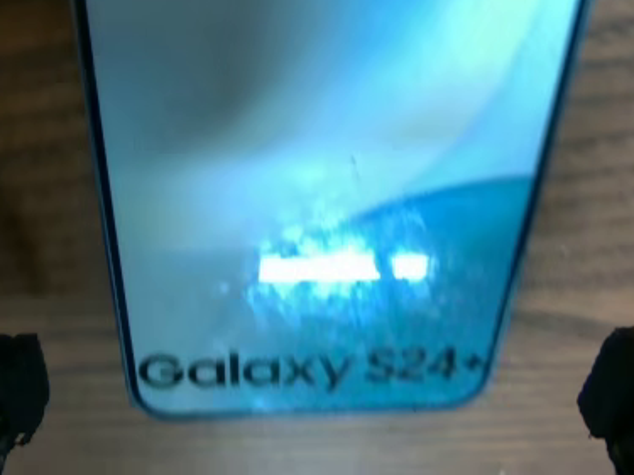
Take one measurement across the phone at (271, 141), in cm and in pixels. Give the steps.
True size: about 7.3 cm
Endpoints: (92, 141), (548, 141)
Size in the image = 548 - 92 = 456 px
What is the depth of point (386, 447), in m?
0.137
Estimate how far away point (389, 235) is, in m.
0.094
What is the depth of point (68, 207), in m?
0.099
